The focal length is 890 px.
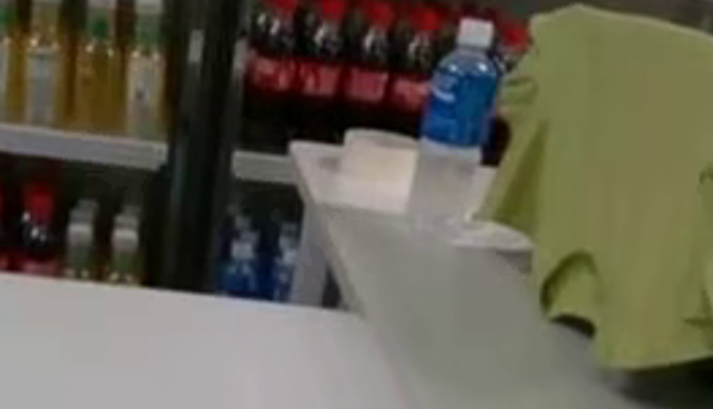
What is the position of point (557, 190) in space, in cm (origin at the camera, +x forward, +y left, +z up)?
(77.1, -16.4, 0.9)

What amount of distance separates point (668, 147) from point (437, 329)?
0.205 meters

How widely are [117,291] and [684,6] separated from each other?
132.2cm

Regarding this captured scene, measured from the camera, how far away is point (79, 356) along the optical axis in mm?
511

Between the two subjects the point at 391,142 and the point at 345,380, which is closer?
the point at 345,380

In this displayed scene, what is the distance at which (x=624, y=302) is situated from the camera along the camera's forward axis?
0.598 meters

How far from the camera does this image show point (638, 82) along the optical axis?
646mm

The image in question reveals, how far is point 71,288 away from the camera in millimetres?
598

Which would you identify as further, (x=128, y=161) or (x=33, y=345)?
(x=128, y=161)

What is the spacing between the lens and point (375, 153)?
1088mm

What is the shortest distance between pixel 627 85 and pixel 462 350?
22.0 centimetres

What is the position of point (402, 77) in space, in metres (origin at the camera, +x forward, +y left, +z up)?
(1.381, -0.064, 0.186)

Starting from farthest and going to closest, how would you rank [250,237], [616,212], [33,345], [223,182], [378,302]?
[250,237] > [223,182] > [378,302] > [616,212] > [33,345]

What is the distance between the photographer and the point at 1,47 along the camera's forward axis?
123.4 centimetres

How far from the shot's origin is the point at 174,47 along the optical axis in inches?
50.33

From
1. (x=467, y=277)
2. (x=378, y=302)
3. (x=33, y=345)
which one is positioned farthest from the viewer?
(x=467, y=277)

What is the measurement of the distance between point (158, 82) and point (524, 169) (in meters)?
0.656

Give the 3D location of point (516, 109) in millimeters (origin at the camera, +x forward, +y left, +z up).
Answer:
(859, -144, 84)

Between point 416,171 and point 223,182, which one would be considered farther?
point 223,182

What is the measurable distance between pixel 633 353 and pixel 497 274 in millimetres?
256

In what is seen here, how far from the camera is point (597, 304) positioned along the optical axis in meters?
0.675

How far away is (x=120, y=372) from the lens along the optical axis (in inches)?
19.72
